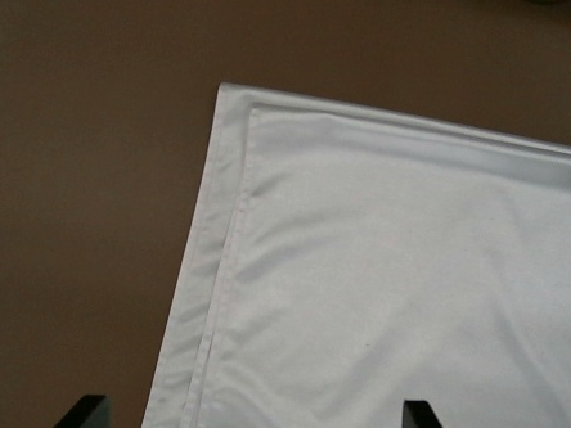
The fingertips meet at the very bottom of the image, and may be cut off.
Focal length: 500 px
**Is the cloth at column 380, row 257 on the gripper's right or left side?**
Right

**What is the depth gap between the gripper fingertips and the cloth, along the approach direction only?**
361 millimeters

